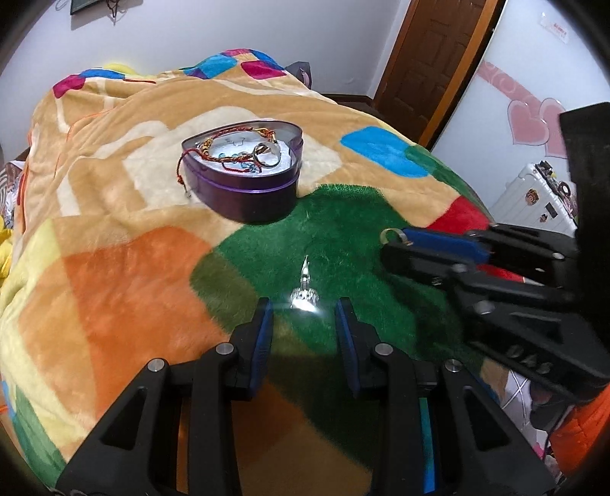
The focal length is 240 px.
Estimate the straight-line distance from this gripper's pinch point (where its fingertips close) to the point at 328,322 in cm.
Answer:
1.8

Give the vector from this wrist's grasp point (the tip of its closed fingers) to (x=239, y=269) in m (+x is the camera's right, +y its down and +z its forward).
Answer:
(-0.038, -0.021, 0.000)

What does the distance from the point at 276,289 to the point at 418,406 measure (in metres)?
0.09

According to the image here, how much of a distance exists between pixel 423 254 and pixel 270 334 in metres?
0.08

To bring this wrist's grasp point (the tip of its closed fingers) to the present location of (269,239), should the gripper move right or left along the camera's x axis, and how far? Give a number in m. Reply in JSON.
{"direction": "left", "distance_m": 0.023}

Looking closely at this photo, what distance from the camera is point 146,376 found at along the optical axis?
0.183ft

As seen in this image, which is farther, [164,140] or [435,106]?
[435,106]

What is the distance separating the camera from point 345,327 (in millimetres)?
92

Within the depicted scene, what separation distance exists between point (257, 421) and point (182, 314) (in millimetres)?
57

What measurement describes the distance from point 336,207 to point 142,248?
0.14 m

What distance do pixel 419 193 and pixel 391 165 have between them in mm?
46

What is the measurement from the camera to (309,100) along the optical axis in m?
0.29

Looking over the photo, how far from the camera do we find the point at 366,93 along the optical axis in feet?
5.98

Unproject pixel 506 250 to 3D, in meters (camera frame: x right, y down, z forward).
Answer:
(0.115, 0.003, 0.098)

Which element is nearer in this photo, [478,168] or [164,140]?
[164,140]

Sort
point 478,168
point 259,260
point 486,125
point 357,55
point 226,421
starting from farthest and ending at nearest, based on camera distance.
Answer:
point 357,55 > point 478,168 > point 486,125 > point 259,260 > point 226,421

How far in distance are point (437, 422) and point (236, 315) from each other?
0.10m

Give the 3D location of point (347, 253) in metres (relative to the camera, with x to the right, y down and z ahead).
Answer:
(0.026, 0.005, 0.146)

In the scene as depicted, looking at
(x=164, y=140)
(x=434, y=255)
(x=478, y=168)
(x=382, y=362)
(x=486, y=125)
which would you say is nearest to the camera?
(x=382, y=362)

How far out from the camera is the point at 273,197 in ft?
0.46

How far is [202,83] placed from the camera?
0.800 feet

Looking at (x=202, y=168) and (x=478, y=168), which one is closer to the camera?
(x=202, y=168)

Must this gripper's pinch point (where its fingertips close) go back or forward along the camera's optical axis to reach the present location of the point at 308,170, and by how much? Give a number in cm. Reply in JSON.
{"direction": "forward", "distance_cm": 6.5}

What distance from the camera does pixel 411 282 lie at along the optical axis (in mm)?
140

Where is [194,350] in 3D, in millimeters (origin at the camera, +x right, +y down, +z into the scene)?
(-47, 44, 84)

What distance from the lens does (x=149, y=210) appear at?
0.14 m

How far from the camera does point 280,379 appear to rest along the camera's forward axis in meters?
0.09
